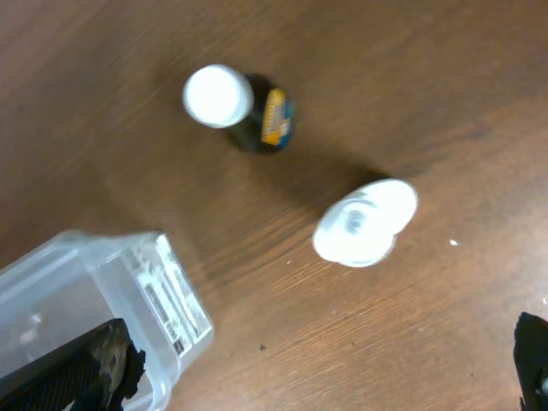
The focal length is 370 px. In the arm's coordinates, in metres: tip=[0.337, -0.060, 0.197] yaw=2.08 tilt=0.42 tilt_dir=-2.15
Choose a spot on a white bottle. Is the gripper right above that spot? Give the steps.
White bottle: at (363, 223)
Spot straight below the gripper: (361, 234)
Gap right in the picture ≈ 0.009 m
Gap up in the picture ≈ 0.022 m
Picture right, in the arm's axes = (cos(yaw), sin(yaw)) = (cos(2.08), sin(2.08)) = (-0.487, 0.873)
Picture up, in the arm's axes = (-sin(yaw), cos(yaw)) = (-0.873, -0.487)
Move = gap right × picture right + gap up × picture up = 0.009 × (-0.487, 0.873) + 0.022 × (-0.873, -0.487) = (-0.024, -0.003) m
New position = tip + move = (0.337, -0.060) + (-0.024, -0.003) = (0.313, -0.063) m
Distance to move = √((-0.024)² + (-0.003)²) = 0.024 m
Lined up (within 0.02 m)? 0.024 ≥ 0.02, so no
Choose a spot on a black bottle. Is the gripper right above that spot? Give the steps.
Black bottle: at (233, 105)
Spot straight below the gripper: (361, 234)
Gap right in the picture ≈ -0.060 m
Gap up in the picture ≈ 0.081 m
Picture right, in the arm's axes = (cos(yaw), sin(yaw)) = (cos(2.08), sin(2.08)) = (-0.487, 0.873)
Picture up, in the arm's axes = (-sin(yaw), cos(yaw)) = (-0.873, -0.487)
Move = gap right × picture right + gap up × picture up = -0.060 × (-0.487, 0.873) + 0.081 × (-0.873, -0.487) = (-0.041, -0.092) m
New position = tip + move = (0.337, -0.060) + (-0.041, -0.092) = (0.296, -0.152) m
Distance to move = √((-0.041)² + (-0.092)²) = 0.101 m
Lined up (within 0.02 m)? 0.101 ≥ 0.02, so no
